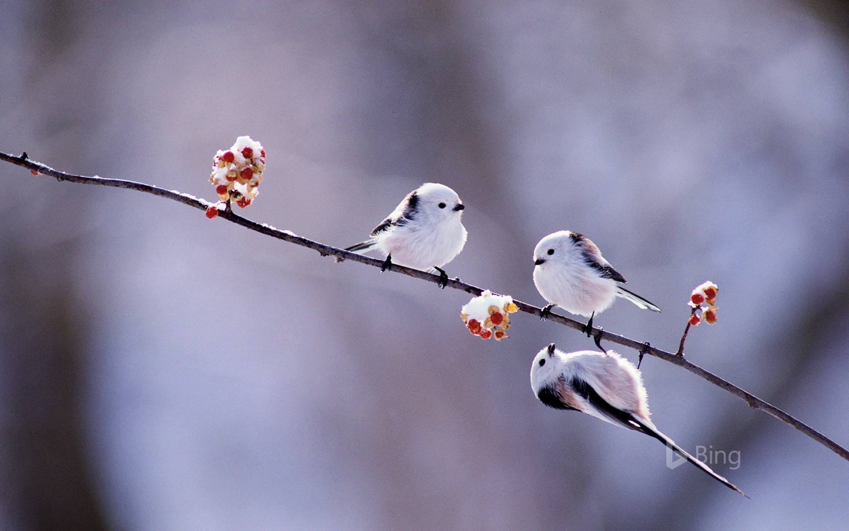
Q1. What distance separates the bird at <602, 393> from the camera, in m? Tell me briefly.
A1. Seen from the camera, the bird at <602, 393> lies at a depth of 0.460 m.

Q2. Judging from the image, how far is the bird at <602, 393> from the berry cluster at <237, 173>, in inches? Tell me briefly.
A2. The distance of the bird at <602, 393> from the berry cluster at <237, 173> is about 9.7 in.

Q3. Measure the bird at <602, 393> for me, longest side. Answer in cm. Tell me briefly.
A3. In the real world, the longest dimension of the bird at <602, 393> is about 15.2 cm.

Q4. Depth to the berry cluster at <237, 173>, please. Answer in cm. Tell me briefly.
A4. The distance from the camera to the berry cluster at <237, 173> is 36.2 cm.

